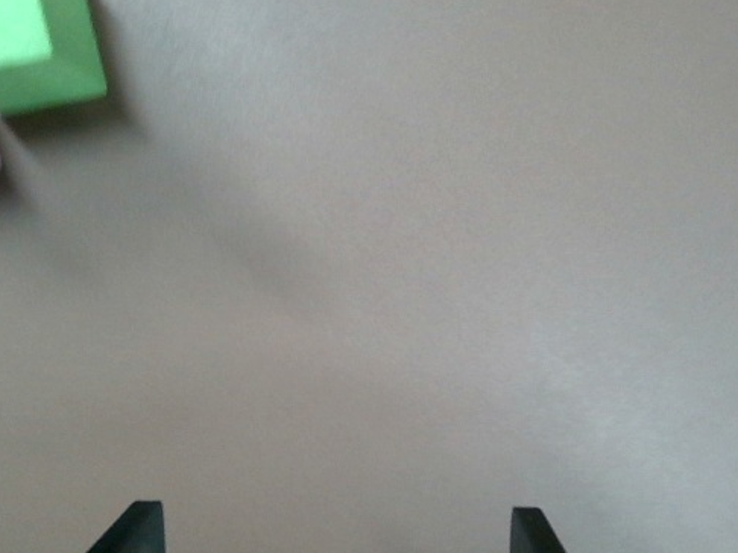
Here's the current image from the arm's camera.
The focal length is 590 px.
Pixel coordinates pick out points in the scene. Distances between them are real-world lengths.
What's the as-the-crow-flies distance from the spot at pixel (x=410, y=521) to the spot at pixel (x=702, y=342)? A rough figure will do. Answer: 19 cm.
What is the distance between the camera and the spot at pixel (x=410, y=521)? A rough figure will do. Answer: 33 cm.
i need the depth for the spot at pixel (x=184, y=37)
A rough figure will do. Answer: 31 cm.
What's the camera's distance to the spot at pixel (x=140, y=407)? A rough figure will do. Answer: 32 cm.
